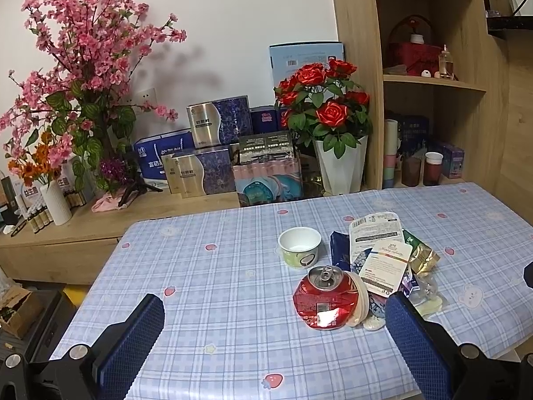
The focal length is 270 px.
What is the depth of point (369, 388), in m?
0.309
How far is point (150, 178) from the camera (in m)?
1.071
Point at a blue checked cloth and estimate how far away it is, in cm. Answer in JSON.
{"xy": [235, 354], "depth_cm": 38.5}
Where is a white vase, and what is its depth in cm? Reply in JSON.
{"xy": [341, 175], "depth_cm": 81.1}
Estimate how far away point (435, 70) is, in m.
0.753
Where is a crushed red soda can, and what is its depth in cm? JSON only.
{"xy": [326, 296], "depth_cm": 36.8}
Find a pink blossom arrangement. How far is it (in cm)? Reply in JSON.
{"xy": [88, 59], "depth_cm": 64.9}
